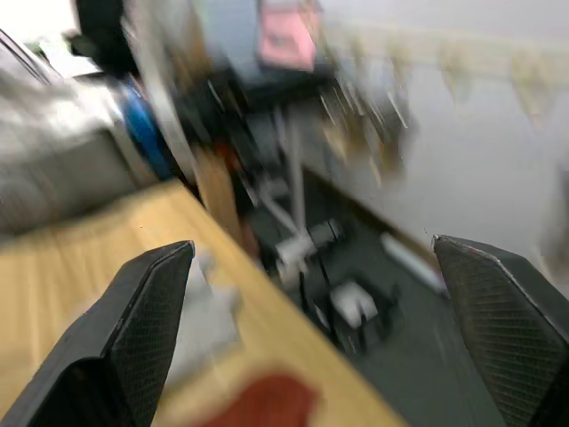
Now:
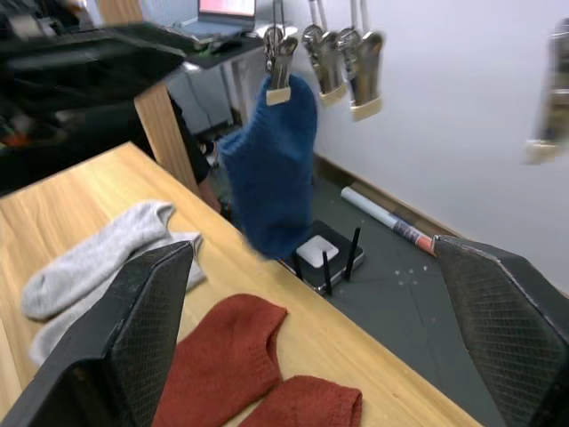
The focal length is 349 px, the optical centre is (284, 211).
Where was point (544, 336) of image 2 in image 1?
on the gripper
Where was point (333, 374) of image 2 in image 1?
out of view
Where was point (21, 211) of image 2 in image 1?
[75, 245]
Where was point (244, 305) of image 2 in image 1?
[277, 379]
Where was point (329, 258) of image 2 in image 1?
[365, 313]
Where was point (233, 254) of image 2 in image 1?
[270, 319]
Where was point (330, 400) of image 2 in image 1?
out of view
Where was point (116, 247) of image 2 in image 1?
hidden
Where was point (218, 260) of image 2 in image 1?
[255, 322]
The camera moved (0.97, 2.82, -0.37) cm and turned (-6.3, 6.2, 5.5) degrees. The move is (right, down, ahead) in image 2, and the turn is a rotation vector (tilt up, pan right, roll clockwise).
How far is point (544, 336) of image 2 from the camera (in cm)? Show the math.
Match in image 1: it moves with the camera, so can't triangulate
Depth by eye: about 6.1 cm
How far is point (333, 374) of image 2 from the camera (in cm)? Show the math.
Match in image 1: out of view, so can't triangulate
Depth by eye: about 27.0 cm
